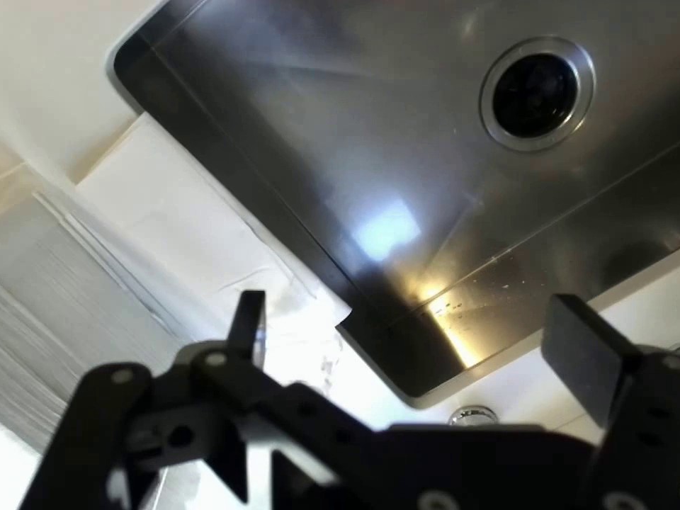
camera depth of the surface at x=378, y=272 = 63cm
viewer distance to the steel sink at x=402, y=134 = 56cm
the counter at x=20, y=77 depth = 36cm
